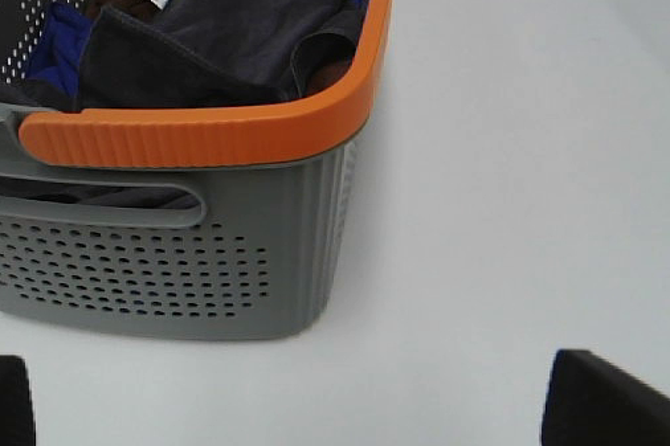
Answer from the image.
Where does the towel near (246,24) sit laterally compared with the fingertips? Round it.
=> Around 0.03 m left.
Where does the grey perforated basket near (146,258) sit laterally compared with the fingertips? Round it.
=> Around 0.07 m left.
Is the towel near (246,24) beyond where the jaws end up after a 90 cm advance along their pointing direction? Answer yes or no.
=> no
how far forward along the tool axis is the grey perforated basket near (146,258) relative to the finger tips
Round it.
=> It's 0.21 m.
